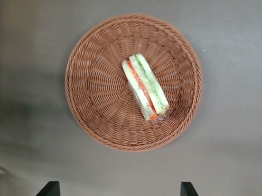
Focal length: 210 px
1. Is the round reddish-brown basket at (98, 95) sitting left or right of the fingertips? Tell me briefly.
My answer: left.
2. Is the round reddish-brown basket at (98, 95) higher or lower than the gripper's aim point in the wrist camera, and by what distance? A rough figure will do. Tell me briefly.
55 mm up relative to the gripper axis.
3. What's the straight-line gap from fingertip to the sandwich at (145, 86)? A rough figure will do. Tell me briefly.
Estimated at 261 mm.
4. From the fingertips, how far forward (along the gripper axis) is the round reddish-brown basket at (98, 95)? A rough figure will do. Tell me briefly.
Approx. 337 mm.
